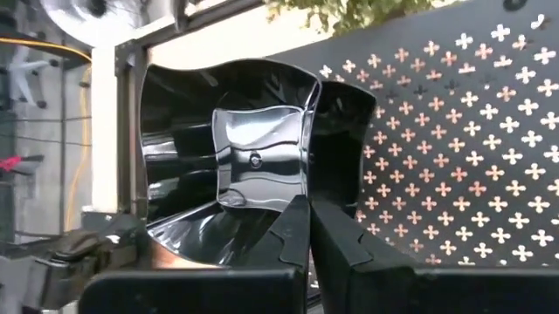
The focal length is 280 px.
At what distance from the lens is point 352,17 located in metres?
0.196

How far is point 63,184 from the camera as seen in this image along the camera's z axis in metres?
2.308

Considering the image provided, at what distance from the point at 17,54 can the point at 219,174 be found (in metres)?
3.384

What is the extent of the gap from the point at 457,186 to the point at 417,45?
0.083 m

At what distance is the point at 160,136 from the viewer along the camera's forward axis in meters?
0.144

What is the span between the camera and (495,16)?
0.146m

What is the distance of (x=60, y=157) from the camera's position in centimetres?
234.3

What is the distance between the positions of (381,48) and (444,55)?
0.035m

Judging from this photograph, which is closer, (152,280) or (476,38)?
(152,280)

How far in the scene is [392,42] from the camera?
0.169 meters

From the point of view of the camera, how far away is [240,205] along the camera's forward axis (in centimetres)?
14.1

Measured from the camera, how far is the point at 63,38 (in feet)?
6.680

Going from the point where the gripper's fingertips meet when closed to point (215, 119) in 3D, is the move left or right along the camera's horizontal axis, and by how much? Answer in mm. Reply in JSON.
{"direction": "left", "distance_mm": 46}

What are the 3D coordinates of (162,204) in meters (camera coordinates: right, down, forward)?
(-0.062, 0.024, 0.145)

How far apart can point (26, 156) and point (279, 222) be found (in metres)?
3.544

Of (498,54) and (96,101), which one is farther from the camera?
(96,101)

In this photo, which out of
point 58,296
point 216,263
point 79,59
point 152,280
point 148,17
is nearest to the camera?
point 152,280

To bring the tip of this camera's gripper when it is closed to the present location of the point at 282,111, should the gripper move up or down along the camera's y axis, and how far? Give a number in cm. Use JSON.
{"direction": "up", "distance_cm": 4.0}

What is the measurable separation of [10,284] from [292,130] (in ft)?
1.639

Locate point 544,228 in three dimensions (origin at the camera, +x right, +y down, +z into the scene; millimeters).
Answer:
(125, 34, 135)

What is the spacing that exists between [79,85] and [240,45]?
7.824 ft

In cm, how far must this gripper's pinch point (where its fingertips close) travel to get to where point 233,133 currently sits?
5.8

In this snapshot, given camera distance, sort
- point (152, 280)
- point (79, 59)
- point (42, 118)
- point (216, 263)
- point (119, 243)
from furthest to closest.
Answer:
point (42, 118)
point (79, 59)
point (119, 243)
point (216, 263)
point (152, 280)

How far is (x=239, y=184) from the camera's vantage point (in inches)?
5.58

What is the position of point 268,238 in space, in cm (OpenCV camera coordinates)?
(-0.4, 2.0, 7.1)

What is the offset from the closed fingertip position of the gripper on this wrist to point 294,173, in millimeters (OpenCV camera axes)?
(-6, -12, 19)

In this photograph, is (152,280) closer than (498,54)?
Yes
